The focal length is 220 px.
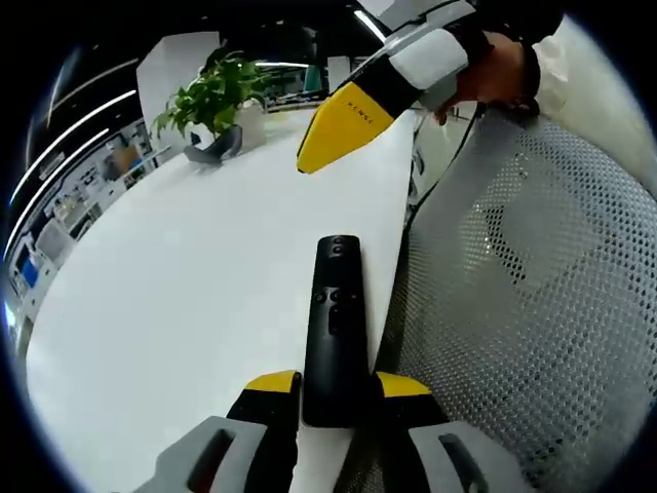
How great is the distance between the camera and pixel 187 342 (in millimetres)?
140

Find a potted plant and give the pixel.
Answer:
(210, 98)

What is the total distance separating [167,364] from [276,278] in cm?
12.8

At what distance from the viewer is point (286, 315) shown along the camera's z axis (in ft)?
0.52

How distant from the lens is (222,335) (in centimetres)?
14.6

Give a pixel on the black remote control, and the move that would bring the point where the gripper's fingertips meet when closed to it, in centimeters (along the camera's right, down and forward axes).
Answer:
(335, 329), offset (0.0, -1.2, 0.1)

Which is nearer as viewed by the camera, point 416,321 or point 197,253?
point 416,321

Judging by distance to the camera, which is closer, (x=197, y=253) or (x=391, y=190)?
(x=197, y=253)

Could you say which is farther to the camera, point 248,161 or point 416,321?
point 248,161

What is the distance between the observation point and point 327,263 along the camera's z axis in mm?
159

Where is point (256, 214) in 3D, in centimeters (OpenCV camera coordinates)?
(-10.8, -6.4, 26.0)

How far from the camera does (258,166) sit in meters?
0.39

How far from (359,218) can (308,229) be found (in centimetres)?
5.8

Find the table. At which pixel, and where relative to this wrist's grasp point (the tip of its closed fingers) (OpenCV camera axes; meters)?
(185, 298), offset (-0.149, -0.017, 0.047)

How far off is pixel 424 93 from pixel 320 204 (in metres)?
0.20

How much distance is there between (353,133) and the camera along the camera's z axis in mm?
90

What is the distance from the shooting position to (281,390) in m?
0.08

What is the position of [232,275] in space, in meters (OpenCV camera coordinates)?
(-0.102, 0.011, 0.189)

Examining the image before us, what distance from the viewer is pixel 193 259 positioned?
0.686 feet
